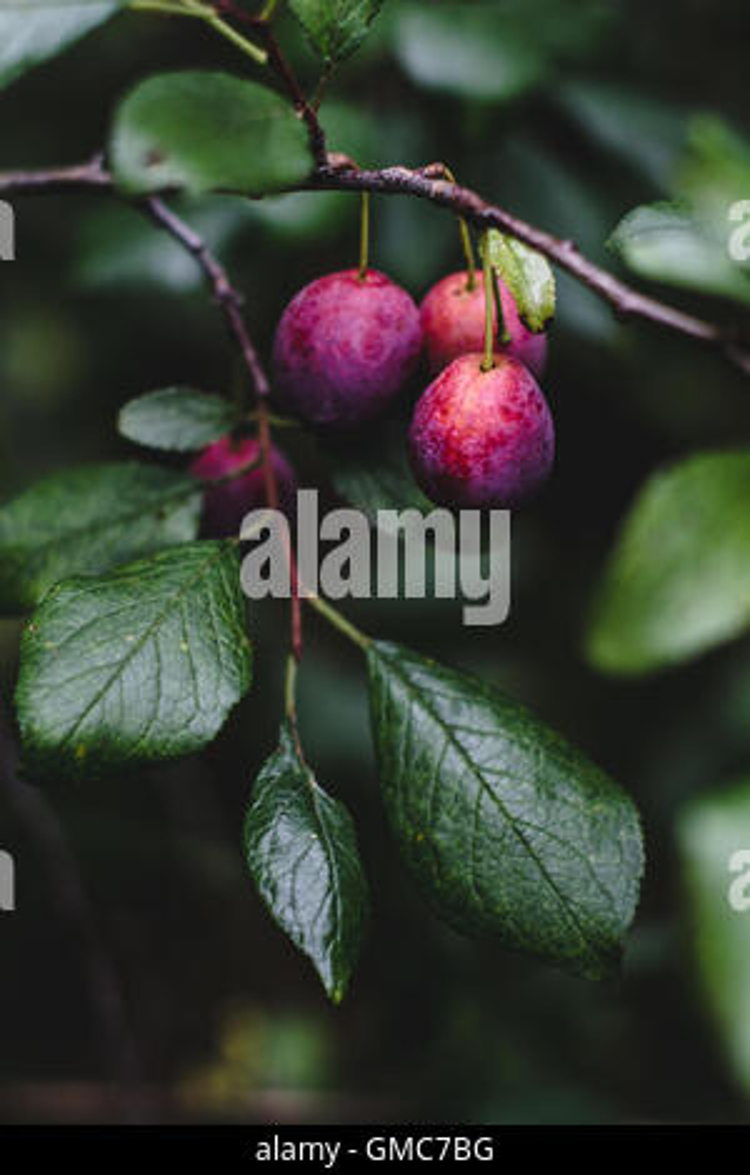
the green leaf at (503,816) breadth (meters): 0.04
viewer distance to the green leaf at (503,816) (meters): 0.30
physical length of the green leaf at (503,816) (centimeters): 7
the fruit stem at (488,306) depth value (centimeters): 29
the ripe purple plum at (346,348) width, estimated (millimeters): 25
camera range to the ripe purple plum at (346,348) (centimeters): 31
